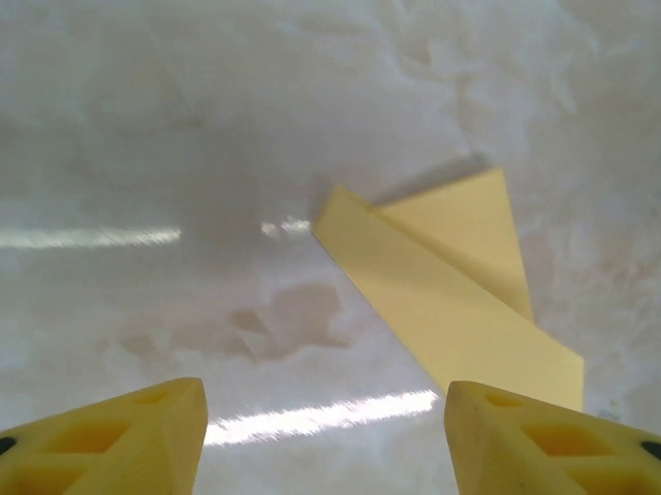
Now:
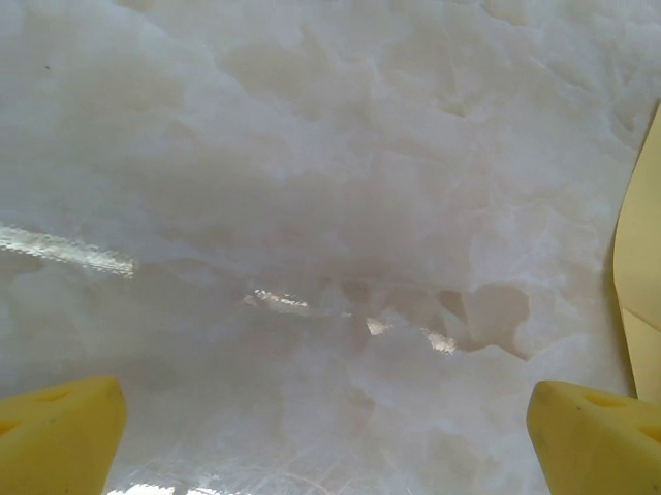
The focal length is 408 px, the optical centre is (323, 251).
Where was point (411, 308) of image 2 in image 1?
[204, 340]
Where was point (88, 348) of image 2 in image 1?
out of view
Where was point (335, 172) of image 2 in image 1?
[73, 241]
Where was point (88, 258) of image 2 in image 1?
out of view
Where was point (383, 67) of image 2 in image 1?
[87, 108]
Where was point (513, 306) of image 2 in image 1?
[320, 302]
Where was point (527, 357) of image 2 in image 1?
[349, 343]
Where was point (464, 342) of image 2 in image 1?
[273, 352]
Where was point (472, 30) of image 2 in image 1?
[184, 19]
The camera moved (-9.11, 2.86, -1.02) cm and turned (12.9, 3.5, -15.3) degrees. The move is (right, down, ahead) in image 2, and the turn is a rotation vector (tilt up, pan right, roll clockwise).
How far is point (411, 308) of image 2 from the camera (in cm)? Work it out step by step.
In image 1: (204, 340)
Lens distortion: small
Corrected for the turn = (204, 340) rotated by (-12.9, -3.5, 15.3) degrees = (133, 402)
Shift in x = 133 − 411 = -278 px
Pixels from centre = 133 − 323 = -190 px
Depth = (focal length × move right − pixels from centre × move ahead) / shift = (408 × (-9.11) − (-190) × (-1.02)) / (-278) = (-3716.88 − 193.8) / (-278) = -3910.68 / (-278) = 14.1 cm
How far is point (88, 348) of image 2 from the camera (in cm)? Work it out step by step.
In image 1: out of view, so can't triangulate
Depth ≈ 11.1 cm
